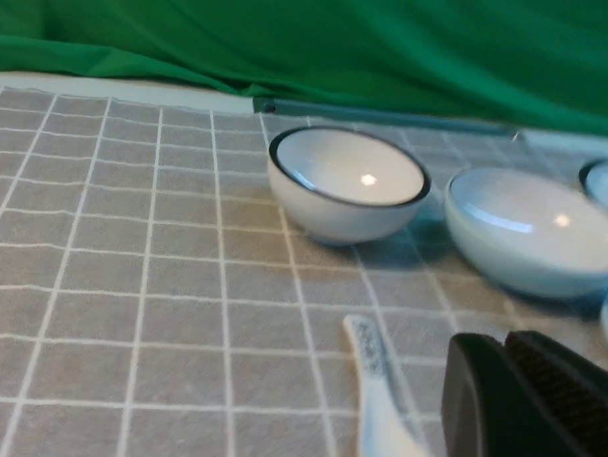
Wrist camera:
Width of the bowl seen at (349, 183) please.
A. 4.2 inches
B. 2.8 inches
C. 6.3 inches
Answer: A
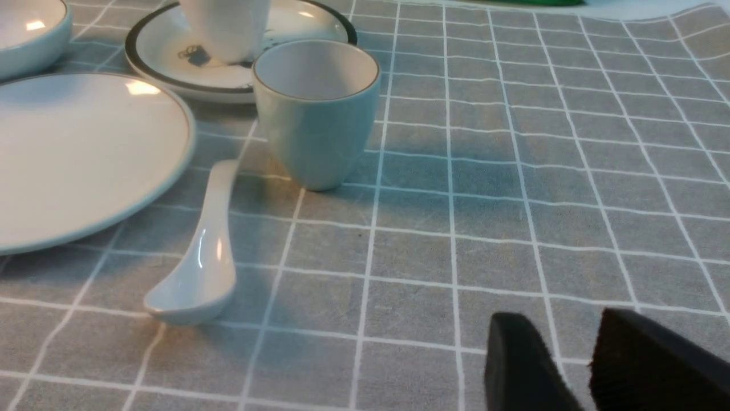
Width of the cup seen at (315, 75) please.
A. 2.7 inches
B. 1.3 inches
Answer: A
